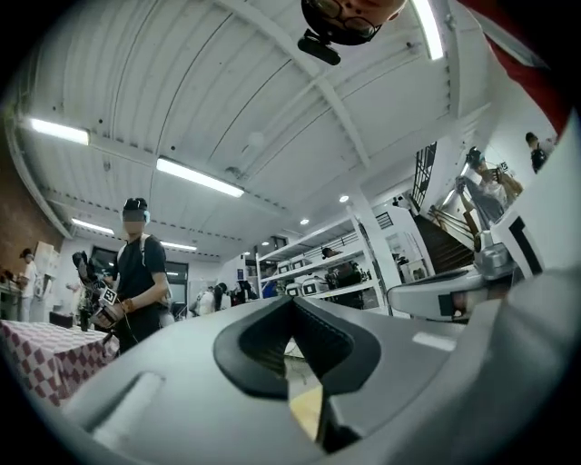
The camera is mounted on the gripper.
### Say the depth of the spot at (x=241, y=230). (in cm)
I'd say 359.3 centimeters.

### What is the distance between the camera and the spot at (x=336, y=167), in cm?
217.8 centimeters from the camera.

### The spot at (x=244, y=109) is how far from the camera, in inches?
I'd say 47.2 inches.

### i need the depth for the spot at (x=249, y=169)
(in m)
The camera is 1.976 meters from the spot at (x=249, y=169).

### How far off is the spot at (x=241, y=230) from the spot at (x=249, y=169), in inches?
About 78.6 inches.

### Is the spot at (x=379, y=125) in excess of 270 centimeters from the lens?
No

